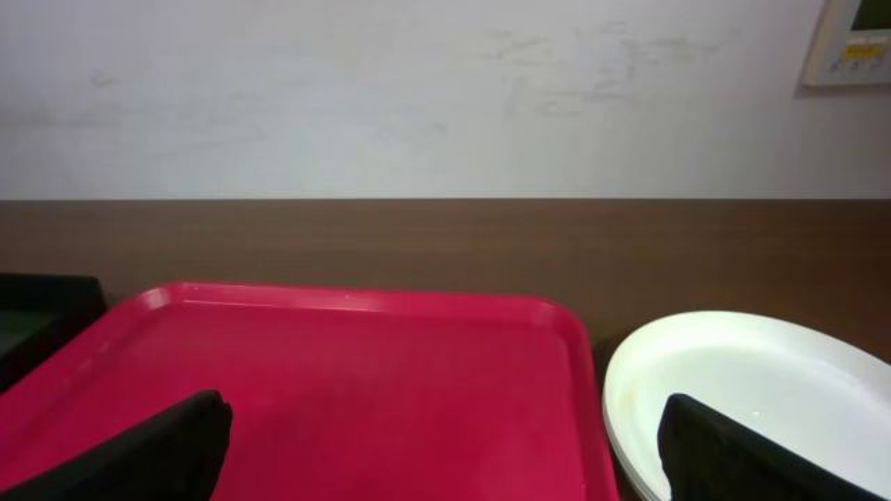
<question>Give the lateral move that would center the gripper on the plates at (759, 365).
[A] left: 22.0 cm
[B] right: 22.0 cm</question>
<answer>[B]</answer>
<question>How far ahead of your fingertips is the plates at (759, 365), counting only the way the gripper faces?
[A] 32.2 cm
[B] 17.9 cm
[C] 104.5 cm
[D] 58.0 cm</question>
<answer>[B]</answer>
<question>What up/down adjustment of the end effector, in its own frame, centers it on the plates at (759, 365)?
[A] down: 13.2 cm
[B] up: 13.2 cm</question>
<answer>[A]</answer>
